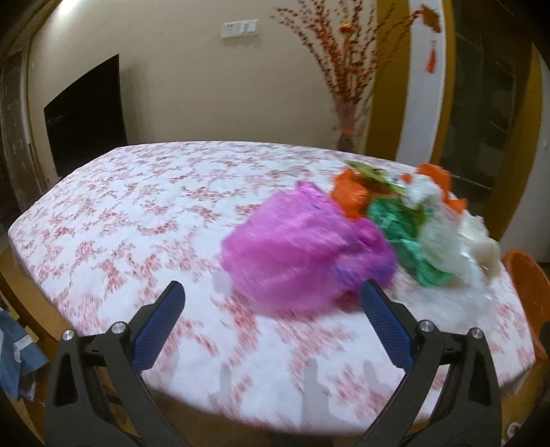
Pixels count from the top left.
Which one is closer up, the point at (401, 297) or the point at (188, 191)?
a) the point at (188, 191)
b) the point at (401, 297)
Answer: b
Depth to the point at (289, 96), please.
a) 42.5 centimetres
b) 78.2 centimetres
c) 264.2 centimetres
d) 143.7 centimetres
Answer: b
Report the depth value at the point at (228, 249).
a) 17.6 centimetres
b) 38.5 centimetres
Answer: a
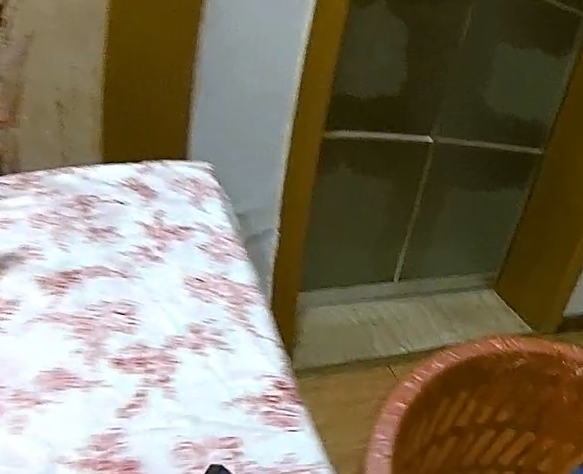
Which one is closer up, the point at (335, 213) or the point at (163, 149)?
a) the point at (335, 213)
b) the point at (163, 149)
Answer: b
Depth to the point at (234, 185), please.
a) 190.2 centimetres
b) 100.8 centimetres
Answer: b
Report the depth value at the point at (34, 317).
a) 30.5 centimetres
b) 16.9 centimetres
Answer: a
